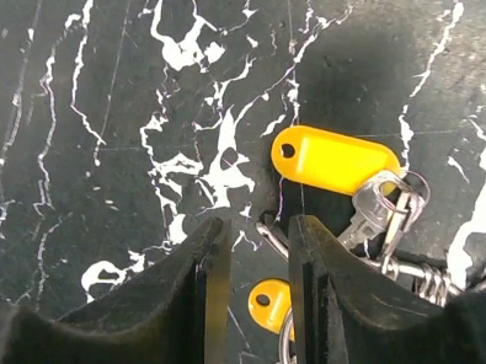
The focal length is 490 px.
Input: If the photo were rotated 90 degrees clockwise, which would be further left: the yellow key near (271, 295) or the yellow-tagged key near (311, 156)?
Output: the yellow key
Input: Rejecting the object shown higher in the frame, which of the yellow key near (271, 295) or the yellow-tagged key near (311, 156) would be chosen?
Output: the yellow key
